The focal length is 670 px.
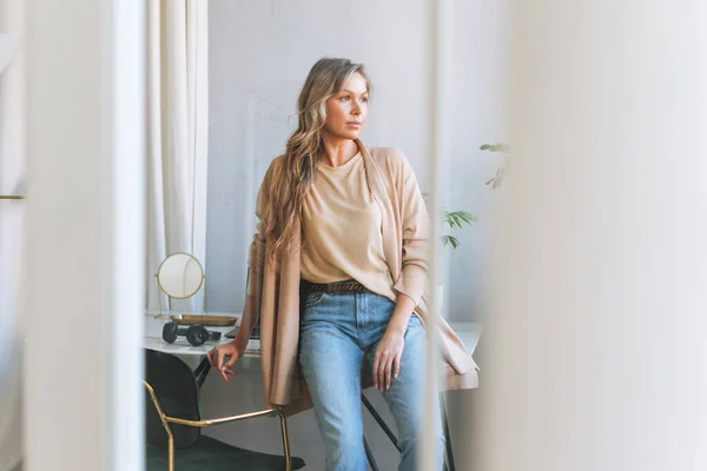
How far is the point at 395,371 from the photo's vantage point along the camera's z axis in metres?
1.19

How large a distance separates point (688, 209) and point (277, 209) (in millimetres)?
1085

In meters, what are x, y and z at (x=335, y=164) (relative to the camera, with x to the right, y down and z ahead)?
(-0.03, -0.13, 1.26)

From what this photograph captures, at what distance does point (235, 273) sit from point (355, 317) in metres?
0.57

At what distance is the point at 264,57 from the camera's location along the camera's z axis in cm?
161

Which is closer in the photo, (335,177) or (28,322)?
(28,322)

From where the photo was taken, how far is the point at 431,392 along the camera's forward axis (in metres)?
0.23

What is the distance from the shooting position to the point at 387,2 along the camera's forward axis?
5.20ft

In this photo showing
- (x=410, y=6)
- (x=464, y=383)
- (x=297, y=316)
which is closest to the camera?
(x=464, y=383)

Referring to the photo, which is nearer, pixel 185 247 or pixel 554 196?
pixel 554 196

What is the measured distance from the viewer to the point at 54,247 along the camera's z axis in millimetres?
261

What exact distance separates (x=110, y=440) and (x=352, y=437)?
0.92 meters

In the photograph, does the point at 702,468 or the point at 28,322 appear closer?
the point at 702,468

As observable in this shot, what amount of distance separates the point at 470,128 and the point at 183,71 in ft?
2.25

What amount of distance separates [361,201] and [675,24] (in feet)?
3.34

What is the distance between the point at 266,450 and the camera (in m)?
1.66

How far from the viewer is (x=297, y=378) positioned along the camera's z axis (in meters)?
1.26

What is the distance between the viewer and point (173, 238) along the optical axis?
1.61m

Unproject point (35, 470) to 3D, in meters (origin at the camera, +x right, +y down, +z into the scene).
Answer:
(-0.13, 0.09, 0.27)

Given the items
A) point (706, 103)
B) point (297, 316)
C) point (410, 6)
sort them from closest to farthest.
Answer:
point (706, 103), point (297, 316), point (410, 6)

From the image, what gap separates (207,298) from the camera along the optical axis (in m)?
1.64

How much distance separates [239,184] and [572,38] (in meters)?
1.47

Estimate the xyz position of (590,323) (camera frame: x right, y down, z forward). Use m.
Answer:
(0.08, 0.03, 0.22)
